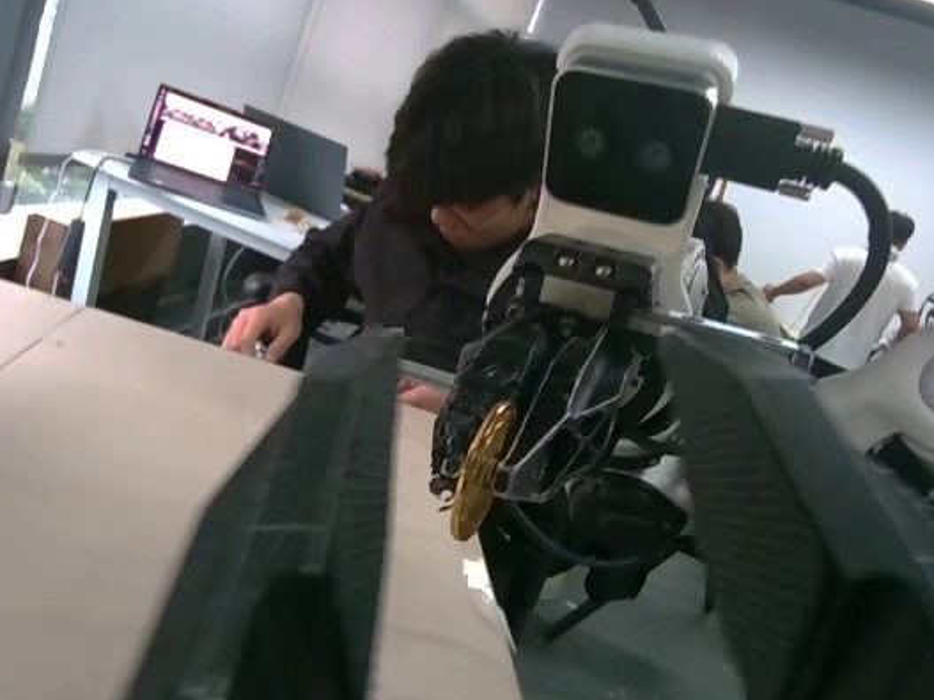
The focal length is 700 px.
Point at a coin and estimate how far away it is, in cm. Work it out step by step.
Pixel: (481, 466)
Edges: (460, 539), (501, 401)
Size in the image = sqrt((501 - 460)^2 + (539 - 401)^2) = 144 px
Actual size ≈ 2.8 cm
Depth = focal length * actual size / size in the image = 700 * 2.8 / 144 = 13.6 cm
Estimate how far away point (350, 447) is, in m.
0.071
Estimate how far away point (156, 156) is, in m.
1.529
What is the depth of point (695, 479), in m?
0.091
